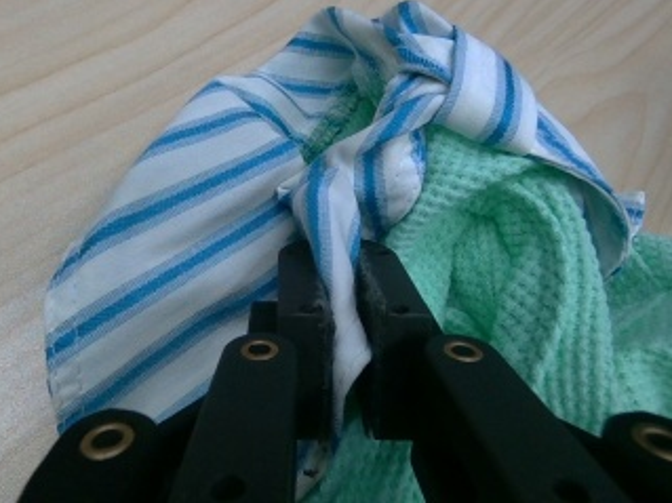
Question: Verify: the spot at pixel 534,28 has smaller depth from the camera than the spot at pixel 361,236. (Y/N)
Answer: N

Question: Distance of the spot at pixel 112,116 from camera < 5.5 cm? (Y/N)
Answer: N

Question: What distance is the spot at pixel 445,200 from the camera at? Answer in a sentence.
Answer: The spot at pixel 445,200 has a depth from the camera of 10.2 cm.

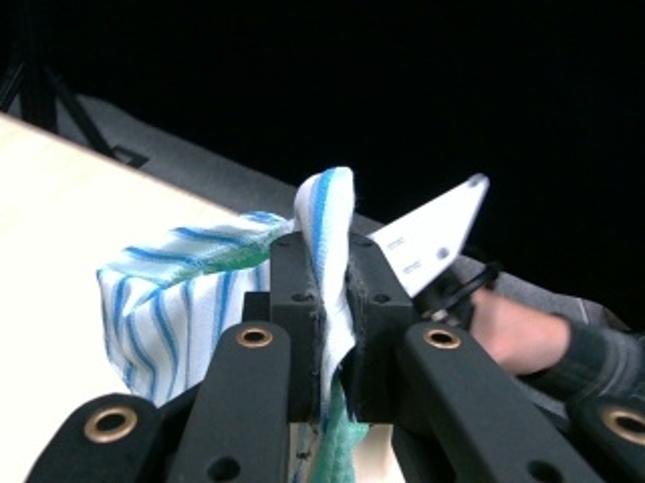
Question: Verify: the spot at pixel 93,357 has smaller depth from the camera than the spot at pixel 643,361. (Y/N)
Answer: Y

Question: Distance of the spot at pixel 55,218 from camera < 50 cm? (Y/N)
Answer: Y

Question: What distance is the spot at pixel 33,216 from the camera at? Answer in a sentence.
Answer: The spot at pixel 33,216 has a depth from the camera of 36.2 cm.

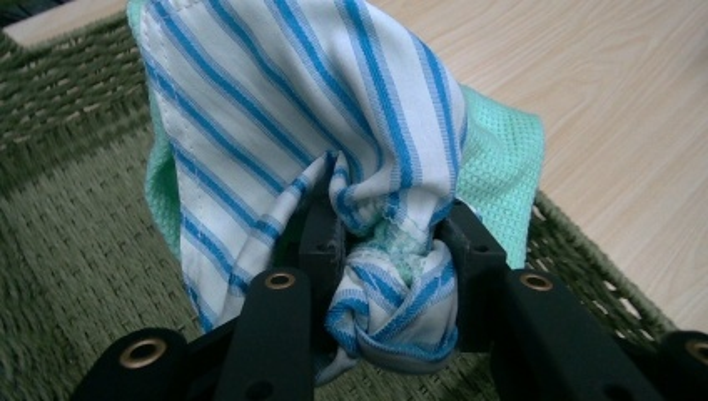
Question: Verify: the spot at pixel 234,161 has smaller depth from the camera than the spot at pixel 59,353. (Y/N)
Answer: Y

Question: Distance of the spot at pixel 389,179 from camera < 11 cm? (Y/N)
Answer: Y

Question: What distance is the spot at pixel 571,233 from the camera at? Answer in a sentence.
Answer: The spot at pixel 571,233 has a depth from the camera of 16.7 cm.

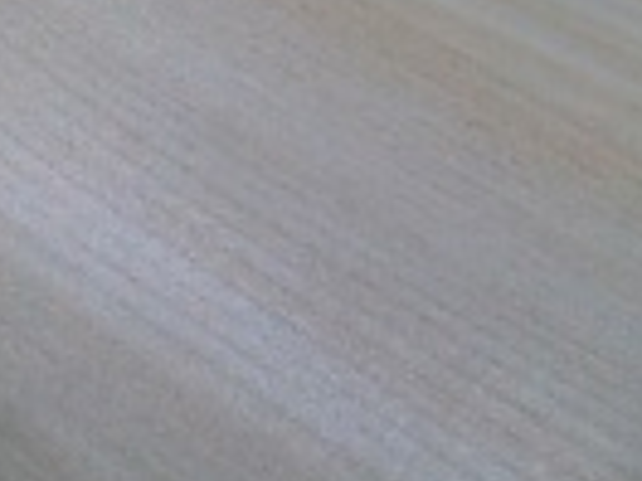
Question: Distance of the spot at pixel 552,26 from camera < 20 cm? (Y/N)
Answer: Y

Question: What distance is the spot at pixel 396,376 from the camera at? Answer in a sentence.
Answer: The spot at pixel 396,376 has a depth from the camera of 10.8 cm.

